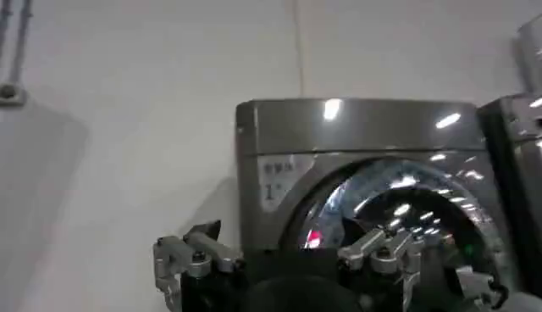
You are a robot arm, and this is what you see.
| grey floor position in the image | no grey floor in view |
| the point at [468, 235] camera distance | 0.660 m |
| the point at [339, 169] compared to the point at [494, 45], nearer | the point at [339, 169] |
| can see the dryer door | true |
